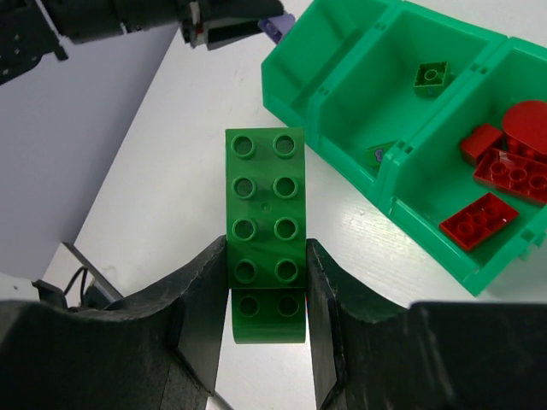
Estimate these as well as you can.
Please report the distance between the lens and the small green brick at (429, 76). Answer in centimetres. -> 36.8
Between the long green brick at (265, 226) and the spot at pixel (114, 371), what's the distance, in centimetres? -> 8.3
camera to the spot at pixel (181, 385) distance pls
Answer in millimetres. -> 78
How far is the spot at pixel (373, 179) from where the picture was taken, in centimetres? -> 33.9
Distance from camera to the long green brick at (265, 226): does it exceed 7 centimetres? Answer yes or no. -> Yes
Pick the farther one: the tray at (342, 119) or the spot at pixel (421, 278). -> tray at (342, 119)
